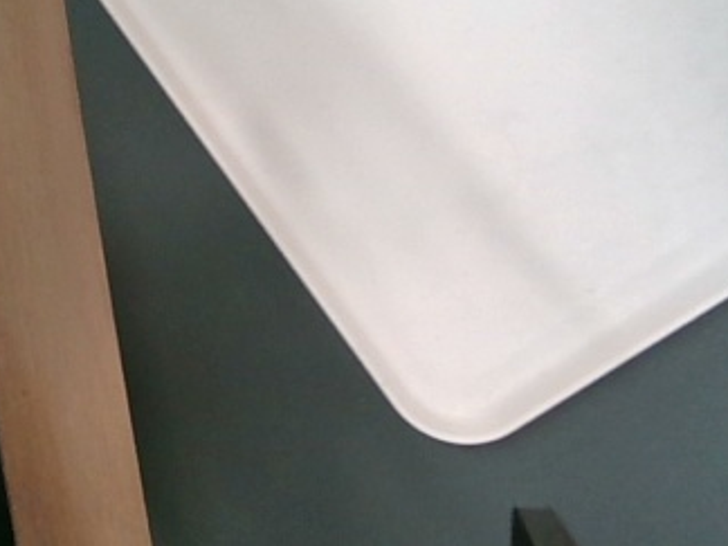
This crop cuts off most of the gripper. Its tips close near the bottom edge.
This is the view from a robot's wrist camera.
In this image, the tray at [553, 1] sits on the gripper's right.
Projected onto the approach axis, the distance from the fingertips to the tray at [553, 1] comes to 7.8 inches.
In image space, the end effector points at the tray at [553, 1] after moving up.
